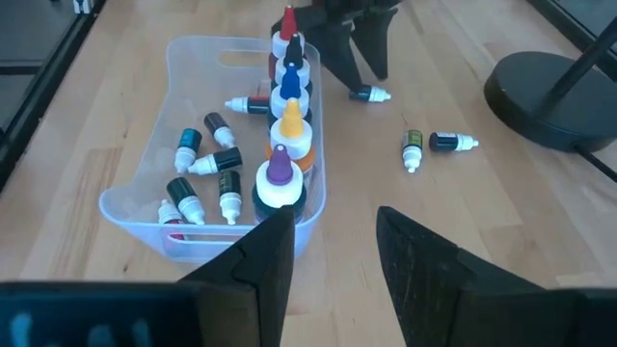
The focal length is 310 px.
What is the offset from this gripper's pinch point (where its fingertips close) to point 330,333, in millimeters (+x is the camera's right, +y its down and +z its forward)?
(6, 96, 114)

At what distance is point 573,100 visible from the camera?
1.156 ft

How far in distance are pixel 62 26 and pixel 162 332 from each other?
553mm

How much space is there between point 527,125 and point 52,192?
483mm

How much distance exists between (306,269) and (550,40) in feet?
1.73

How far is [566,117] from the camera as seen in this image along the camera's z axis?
33.6 cm

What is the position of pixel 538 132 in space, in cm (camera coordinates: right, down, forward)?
(25.4, -4.6, 33.9)

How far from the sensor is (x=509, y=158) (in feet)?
1.09

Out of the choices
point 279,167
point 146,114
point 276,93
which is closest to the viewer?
point 279,167

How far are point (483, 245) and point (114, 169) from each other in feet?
1.13

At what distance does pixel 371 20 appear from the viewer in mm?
361

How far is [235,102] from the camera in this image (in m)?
0.34

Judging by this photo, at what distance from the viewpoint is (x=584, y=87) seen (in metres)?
0.37

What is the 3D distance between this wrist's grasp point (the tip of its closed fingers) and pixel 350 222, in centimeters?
17.2

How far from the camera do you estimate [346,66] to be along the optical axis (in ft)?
1.10

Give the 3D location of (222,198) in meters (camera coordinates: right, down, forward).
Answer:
(-0.072, 0.020, 0.264)

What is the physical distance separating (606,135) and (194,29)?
0.52 m

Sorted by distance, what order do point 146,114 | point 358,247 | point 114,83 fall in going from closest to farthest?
point 358,247 → point 146,114 → point 114,83

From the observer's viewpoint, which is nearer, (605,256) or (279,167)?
(279,167)

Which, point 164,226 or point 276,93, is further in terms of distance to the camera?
point 276,93

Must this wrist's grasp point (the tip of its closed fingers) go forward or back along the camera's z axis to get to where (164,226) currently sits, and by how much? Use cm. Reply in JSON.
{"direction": "forward", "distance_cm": 6.6}

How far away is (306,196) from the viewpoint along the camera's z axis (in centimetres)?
19.5

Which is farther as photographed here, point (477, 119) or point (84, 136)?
point (477, 119)

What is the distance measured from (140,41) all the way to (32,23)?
0.15m

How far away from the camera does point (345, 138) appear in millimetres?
336

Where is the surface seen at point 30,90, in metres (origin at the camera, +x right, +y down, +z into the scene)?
(-0.312, -0.095, 0.349)

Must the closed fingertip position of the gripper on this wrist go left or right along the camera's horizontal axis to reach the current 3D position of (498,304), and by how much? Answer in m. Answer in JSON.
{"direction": "right", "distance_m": 0.019}
